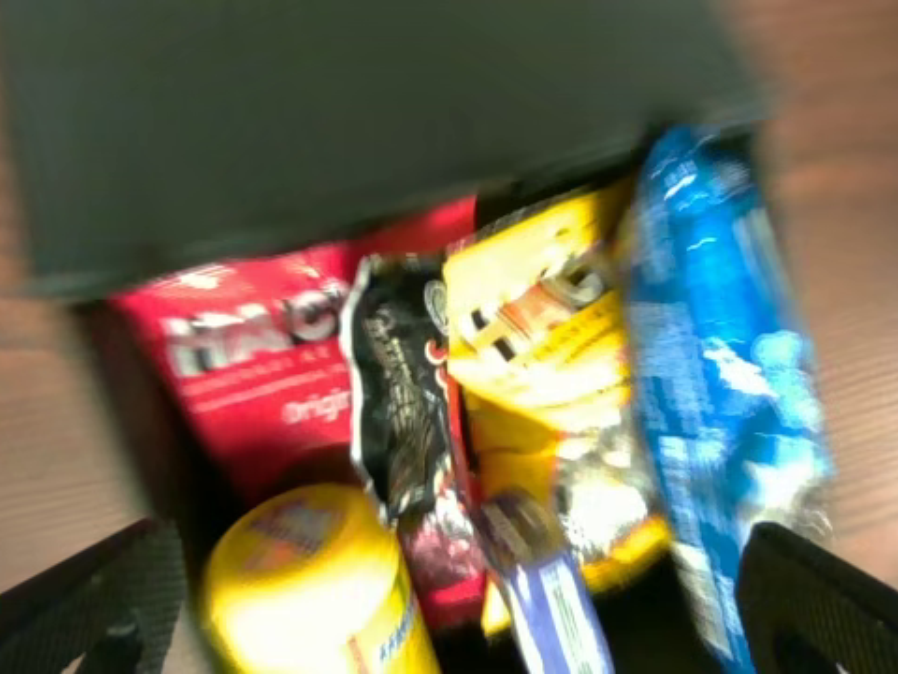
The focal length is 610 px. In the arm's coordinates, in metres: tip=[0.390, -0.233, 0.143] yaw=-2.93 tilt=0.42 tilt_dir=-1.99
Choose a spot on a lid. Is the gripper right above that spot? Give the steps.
Lid: pixel (232, 124)
Going straight down, the gripper lands at: (376, 419)
Error right in the picture ≈ -0.036 m
Error up in the picture ≈ 0.079 m
Picture right, in the arm's axes = (cos(yaw), sin(yaw)) = (cos(-2.93), sin(-2.93)) = (-0.978, -0.210)
Picture up, in the arm's axes = (-sin(yaw), cos(yaw)) = (0.210, -0.978)
Move = error right × picture right + error up × picture up = -0.036 × (-0.978, -0.210) + 0.079 × (0.210, -0.978) = (0.052, -0.070) m
New position = tip + move = (0.390, -0.233) + (0.052, -0.070) = (0.442, -0.303) m
Distance to move = √(0.052² + (-0.070)²) = 0.087 m
Lined up (within 0.02 m)? 0.087 ≥ 0.02, so no
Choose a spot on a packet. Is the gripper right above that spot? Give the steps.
Packet: pixel (723, 352)
Going straight down, the gripper lands at: (376, 419)
Error right in the picture ≈ 0.092 m
Error up in the picture ≈ 0.022 m
Picture right, in the arm's axes = (cos(yaw), sin(yaw)) = (cos(-2.93), sin(-2.93)) = (-0.978, -0.210)
Picture up, in the arm's axes = (-sin(yaw), cos(yaw)) = (0.210, -0.978)
Move = error right × picture right + error up × picture up = 0.092 × (-0.978, -0.210) + 0.022 × (0.210, -0.978) = (-0.085, -0.041) m
New position = tip + move = (0.390, -0.233) + (-0.085, -0.041) = (0.305, -0.274) m
Distance to move = √((-0.085)² + (-0.041)²) = 0.094 m
Lined up (within 0.02 m)? 0.094 ≥ 0.02, so no
